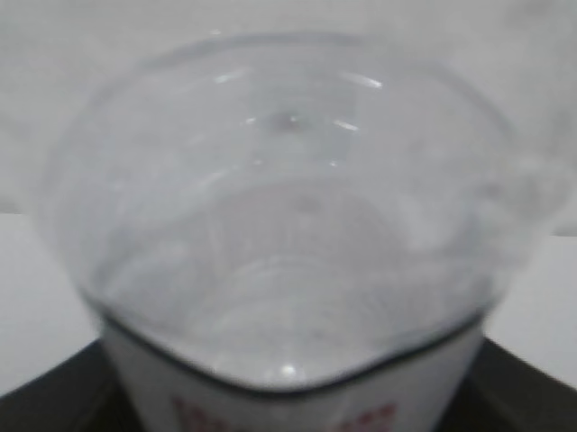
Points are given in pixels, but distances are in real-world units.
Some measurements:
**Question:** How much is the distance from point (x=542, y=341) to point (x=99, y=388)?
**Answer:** Approx. 30.2 cm.

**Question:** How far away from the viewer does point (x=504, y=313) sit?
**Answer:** Approx. 31.4 cm.

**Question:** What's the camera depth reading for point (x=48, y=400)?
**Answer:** Approx. 6.5 cm.

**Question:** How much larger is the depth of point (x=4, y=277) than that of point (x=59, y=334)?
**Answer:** Approx. 4.5 cm.

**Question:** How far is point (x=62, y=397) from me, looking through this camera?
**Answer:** Approx. 6.6 cm.

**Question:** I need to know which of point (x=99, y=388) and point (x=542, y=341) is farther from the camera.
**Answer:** Point (x=542, y=341).

